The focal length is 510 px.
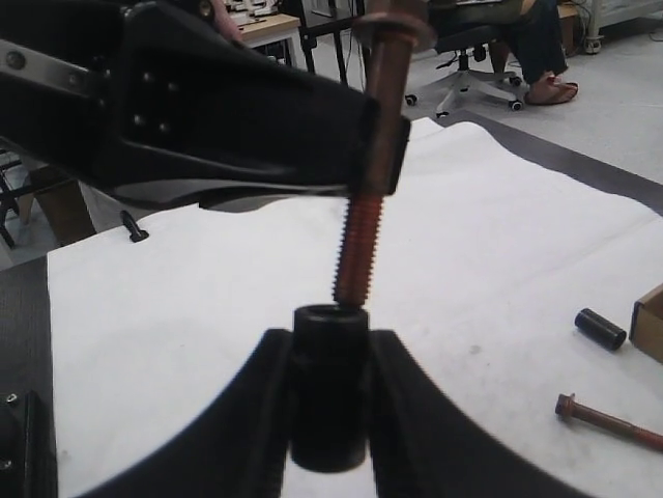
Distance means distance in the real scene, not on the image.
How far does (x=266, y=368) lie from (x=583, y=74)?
3.313 metres

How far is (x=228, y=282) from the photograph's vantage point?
0.554 m

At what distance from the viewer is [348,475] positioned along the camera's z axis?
1.145ft

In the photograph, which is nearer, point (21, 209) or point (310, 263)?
point (310, 263)

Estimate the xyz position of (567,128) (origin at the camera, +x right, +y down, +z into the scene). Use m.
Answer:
(1.102, -0.461, 2.394)

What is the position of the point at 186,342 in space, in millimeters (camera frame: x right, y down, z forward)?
(-137, 110, 485)

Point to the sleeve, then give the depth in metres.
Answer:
(329,389), 0.107 metres

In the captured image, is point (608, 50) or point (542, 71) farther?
point (608, 50)

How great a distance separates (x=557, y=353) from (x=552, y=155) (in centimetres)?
35.4

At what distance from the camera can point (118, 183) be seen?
14.2 cm

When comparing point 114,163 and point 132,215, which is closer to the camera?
point 114,163

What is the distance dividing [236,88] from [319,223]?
492 millimetres

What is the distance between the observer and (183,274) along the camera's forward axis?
58.0 cm

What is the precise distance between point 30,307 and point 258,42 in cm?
136.4

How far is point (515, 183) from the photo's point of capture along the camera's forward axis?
62.9cm

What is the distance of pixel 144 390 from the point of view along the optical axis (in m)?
0.442

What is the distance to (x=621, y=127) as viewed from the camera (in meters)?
2.319

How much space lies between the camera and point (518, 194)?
608 millimetres
